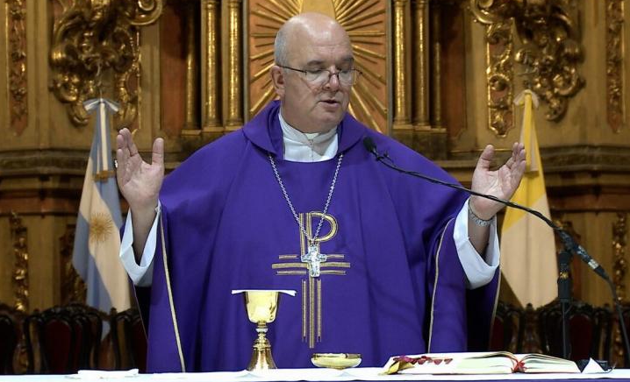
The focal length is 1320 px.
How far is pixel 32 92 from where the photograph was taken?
11.0m

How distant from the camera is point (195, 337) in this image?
511cm

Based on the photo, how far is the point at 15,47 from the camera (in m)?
11.0

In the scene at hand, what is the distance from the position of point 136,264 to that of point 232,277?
0.39 meters

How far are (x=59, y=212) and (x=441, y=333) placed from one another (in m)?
6.54

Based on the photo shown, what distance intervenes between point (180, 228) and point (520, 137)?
19.0 ft

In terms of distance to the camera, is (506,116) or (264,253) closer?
(264,253)

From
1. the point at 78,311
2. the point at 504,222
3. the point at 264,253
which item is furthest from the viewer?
the point at 504,222

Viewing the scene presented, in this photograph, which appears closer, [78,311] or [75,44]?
[78,311]

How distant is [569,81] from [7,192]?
4753 mm

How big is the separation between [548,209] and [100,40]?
4123mm

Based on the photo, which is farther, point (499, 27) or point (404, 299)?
point (499, 27)

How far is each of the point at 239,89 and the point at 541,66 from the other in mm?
2554

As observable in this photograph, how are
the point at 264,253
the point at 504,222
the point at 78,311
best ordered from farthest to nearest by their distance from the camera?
1. the point at 504,222
2. the point at 78,311
3. the point at 264,253

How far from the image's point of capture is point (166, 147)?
37.5 feet

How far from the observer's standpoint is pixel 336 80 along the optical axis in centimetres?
509

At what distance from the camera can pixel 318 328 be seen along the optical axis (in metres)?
4.97

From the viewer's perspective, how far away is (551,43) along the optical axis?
11102 millimetres

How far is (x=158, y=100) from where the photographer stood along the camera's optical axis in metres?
11.6

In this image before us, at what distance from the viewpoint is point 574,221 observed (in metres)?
10.8

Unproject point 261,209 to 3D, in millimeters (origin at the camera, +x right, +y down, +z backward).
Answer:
(-210, 75, -5230)

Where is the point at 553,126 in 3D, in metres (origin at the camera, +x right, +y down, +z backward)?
(1.98, -0.54, -11.02)

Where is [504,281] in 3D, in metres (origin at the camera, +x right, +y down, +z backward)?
(1.53, 0.73, -10.66)
